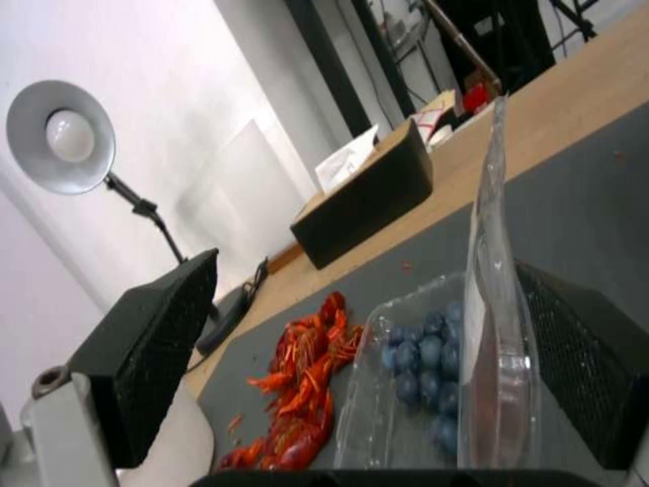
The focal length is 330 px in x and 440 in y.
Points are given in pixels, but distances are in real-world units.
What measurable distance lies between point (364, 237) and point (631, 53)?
36.5 cm

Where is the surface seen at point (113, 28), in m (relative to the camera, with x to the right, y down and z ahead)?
(-0.432, -0.329, 0.665)

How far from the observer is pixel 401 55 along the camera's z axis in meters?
1.47

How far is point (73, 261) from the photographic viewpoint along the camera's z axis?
42.19 inches

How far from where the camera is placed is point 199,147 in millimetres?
717

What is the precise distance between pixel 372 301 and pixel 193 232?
583 millimetres

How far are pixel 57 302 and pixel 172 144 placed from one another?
673 mm

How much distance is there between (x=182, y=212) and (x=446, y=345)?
728 millimetres

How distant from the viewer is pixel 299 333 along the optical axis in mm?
406

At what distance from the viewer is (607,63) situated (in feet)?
1.30

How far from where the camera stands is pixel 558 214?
0.941ft

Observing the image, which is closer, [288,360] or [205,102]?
[288,360]

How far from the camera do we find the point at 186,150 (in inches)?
28.76

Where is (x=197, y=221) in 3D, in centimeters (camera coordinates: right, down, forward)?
(-31.5, -3.9, 80.7)

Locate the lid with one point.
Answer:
(497,325)

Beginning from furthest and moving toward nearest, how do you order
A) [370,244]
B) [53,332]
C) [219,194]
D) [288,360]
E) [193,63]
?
[53,332]
[219,194]
[193,63]
[370,244]
[288,360]

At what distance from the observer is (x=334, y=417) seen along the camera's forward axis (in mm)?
299

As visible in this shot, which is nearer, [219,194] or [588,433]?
[588,433]
